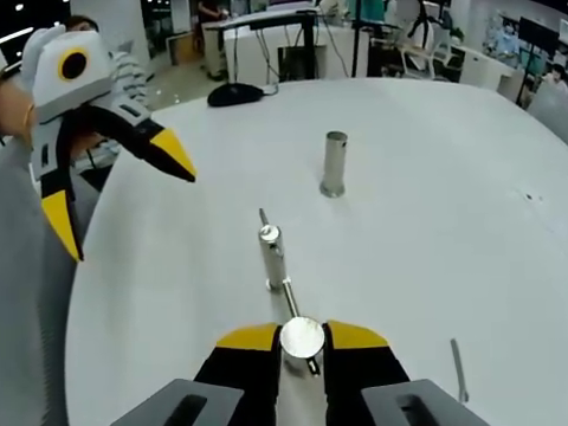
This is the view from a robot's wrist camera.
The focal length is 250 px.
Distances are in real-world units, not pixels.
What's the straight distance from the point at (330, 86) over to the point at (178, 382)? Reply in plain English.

I'd say 57.0 centimetres.

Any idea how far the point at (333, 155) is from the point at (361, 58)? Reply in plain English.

approx 205.1 centimetres

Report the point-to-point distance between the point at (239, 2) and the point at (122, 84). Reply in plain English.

427.4 centimetres or so.

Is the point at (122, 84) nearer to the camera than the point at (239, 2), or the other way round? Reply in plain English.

The point at (122, 84) is in front.

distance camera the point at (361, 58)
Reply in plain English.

Looks like 174.4 centimetres.

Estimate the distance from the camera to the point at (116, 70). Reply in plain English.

69.9 centimetres, roughly.

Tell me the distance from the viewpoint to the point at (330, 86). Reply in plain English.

Somewhere near 50.2 centimetres.

